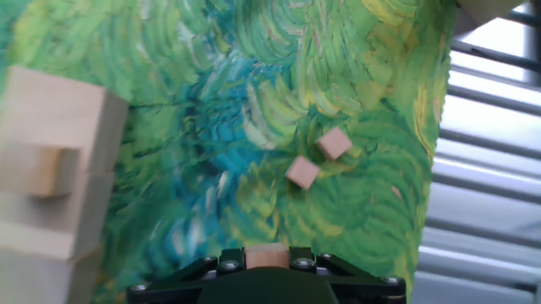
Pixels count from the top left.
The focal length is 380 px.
In the real world, how wide is the smaller block seen at (303, 171)?
[A] 0.064 m [B] 0.021 m [C] 0.037 m
B
What is the depth value of the smaller block seen at (303, 171)?
[A] 0.733 m [B] 0.306 m [C] 0.198 m [D] 0.474 m
B
